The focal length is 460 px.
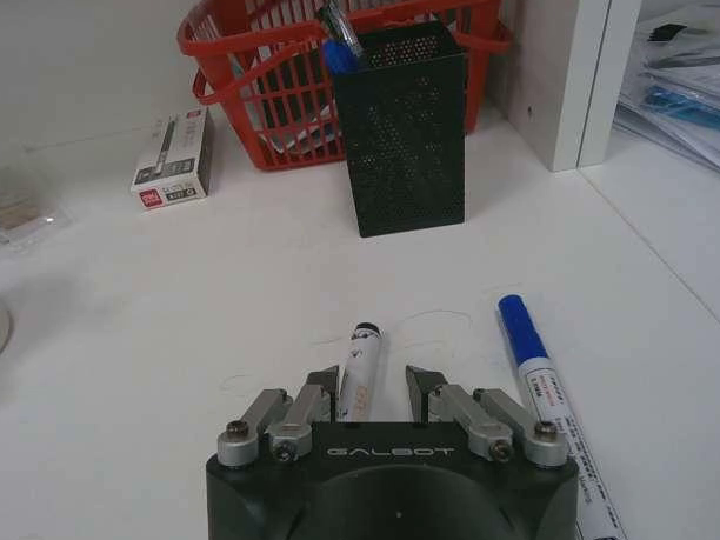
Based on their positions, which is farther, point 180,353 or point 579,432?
point 180,353

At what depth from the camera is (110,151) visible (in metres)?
0.485

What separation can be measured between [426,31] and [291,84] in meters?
0.104

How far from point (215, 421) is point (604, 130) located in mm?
312

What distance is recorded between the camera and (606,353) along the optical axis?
8.80 inches

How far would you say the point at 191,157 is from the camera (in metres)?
0.394

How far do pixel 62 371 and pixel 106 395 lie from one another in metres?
0.040

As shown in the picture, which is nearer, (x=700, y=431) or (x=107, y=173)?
(x=700, y=431)

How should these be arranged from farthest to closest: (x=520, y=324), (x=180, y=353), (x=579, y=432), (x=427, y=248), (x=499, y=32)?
1. (x=499, y=32)
2. (x=427, y=248)
3. (x=180, y=353)
4. (x=520, y=324)
5. (x=579, y=432)

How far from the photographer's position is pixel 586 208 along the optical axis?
30.5 cm

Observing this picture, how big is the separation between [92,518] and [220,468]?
0.128 metres

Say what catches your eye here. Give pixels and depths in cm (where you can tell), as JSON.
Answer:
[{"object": "black mesh pen holder", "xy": [411, 125]}, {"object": "blue pen", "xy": [542, 382], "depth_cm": 20.2}, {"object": "red basket", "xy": [306, 35], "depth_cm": 30.9}]

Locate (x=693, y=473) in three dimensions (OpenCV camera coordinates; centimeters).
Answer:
(13.0, 8.0, 17.9)

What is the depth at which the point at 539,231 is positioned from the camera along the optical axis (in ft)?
0.970

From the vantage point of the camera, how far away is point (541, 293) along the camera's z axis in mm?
257

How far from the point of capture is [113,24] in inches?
17.62

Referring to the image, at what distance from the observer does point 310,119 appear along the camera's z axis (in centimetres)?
36.4

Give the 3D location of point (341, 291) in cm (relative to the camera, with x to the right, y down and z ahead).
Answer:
(-1.1, 1.3, 28.0)
